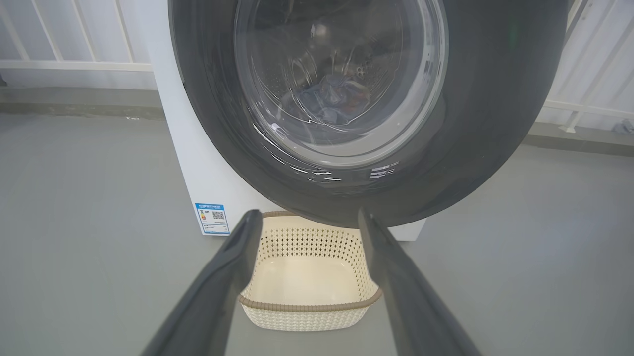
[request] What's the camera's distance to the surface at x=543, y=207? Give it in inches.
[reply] Approximately 33.8 inches
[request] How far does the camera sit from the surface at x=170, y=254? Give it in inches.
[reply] Approximately 23.0 inches
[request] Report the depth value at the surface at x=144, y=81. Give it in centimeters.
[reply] Approximately 109.0 centimeters
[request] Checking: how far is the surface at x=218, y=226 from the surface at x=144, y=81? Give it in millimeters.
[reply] Approximately 934 millimeters
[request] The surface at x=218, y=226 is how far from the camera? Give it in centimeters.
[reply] Approximately 59.4 centimeters
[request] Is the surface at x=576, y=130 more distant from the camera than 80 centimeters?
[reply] Yes
